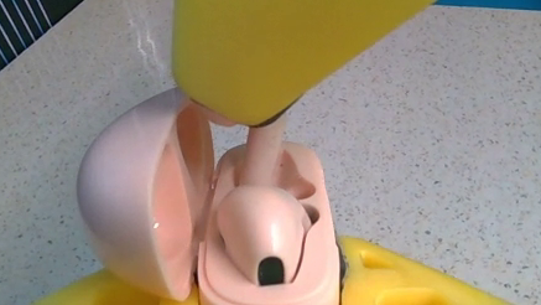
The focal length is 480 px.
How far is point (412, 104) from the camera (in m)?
0.477
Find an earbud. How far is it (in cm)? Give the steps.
Location: (264, 225)
Endpoints: (260, 284), (265, 186)
Apparent span = √((265 − 260)² + (284 − 186)²) = 98 px
Real span ≈ 1.4 cm
Distance from the camera = focal length × real span ÷ apparent span = 480 × 1.4 ÷ 98 = 6.9 cm
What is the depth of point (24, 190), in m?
0.459
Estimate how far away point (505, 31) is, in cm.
55.0
